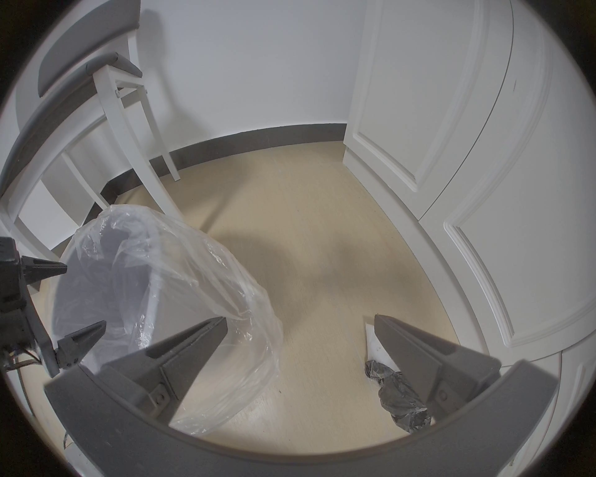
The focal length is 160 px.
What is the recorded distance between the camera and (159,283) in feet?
0.307

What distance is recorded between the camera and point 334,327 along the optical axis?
0.954 ft

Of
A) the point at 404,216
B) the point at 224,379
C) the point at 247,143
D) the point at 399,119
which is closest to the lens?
the point at 224,379

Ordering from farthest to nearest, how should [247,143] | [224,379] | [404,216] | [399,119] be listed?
[247,143] > [404,216] > [399,119] > [224,379]

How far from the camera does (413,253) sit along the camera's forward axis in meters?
0.385

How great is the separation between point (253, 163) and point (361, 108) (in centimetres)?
43.6

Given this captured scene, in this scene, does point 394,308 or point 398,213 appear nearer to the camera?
point 394,308

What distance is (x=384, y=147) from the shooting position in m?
0.366

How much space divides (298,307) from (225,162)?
2.057ft

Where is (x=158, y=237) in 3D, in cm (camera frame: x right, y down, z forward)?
(-12.0, -0.1, 11.1)

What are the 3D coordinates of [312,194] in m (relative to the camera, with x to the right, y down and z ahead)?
(0.045, -0.139, 0.498)

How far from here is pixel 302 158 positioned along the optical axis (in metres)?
0.623

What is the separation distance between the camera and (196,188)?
1.683 ft

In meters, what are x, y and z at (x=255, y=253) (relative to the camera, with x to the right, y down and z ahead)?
(-0.102, 0.035, 0.378)

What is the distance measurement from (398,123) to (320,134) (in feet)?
1.541

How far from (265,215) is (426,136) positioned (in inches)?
17.08

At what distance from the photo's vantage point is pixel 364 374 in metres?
0.237

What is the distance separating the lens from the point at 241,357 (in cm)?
25.2

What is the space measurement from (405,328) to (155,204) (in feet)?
2.407

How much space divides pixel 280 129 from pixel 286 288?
64.3 centimetres

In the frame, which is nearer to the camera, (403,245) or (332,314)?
(332,314)

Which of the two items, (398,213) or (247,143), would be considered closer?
(398,213)

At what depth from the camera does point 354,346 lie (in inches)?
10.58
